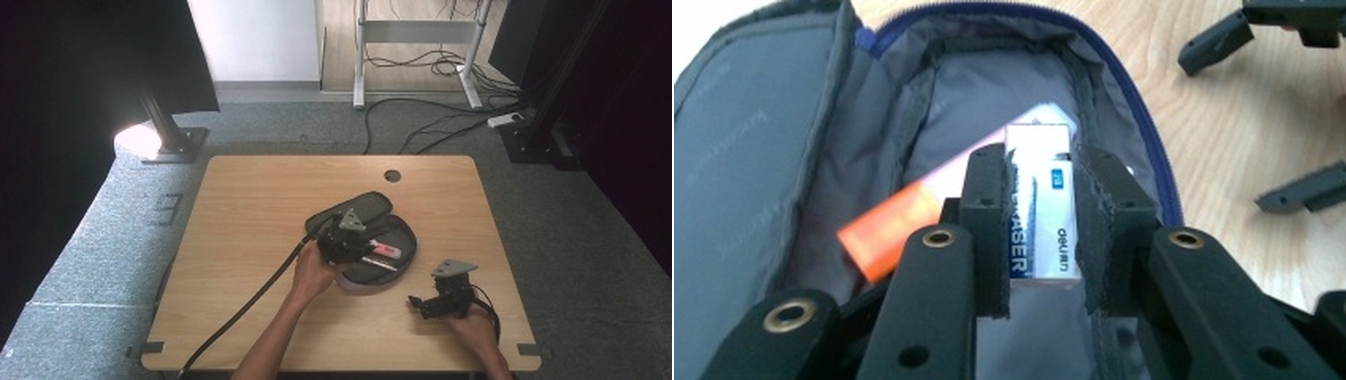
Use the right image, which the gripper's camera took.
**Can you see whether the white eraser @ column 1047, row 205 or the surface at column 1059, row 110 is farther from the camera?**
The surface at column 1059, row 110

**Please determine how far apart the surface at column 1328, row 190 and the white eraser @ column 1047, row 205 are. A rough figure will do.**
16 cm

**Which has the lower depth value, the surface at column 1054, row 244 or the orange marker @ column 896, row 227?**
The surface at column 1054, row 244

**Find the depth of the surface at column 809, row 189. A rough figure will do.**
16 cm

